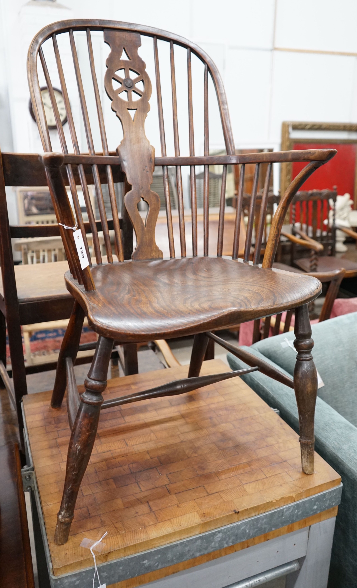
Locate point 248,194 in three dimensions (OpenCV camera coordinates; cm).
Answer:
(56, -79, 339)

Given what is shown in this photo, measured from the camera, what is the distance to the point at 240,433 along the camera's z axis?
102 cm

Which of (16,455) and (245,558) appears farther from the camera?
(16,455)

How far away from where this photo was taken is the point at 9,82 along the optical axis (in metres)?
3.06

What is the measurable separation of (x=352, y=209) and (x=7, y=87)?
3380 millimetres

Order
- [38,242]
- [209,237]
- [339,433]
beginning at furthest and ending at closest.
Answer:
[209,237] → [38,242] → [339,433]

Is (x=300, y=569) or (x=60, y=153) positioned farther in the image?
(x=300, y=569)

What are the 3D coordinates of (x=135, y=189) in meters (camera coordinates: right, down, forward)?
(-0.11, -0.27, 1.12)

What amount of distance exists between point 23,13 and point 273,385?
2905 millimetres

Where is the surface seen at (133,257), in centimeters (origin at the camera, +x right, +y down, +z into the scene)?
(-12, -10, 112)

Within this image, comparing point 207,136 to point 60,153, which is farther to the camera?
point 207,136

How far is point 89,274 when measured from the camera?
0.78 metres

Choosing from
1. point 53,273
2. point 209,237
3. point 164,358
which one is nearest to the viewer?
point 53,273

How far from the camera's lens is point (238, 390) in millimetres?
1222

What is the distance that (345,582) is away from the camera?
3.08 ft

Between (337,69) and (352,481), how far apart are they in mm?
4146

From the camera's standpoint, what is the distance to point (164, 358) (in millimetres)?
1783

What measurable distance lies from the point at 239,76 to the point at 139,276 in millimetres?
3377

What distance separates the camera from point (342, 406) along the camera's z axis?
4.22 ft

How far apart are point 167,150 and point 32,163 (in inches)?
103

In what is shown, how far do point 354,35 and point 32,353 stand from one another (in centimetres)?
398

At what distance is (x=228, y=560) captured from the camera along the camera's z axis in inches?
32.0

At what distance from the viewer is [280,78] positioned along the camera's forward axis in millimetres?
3844
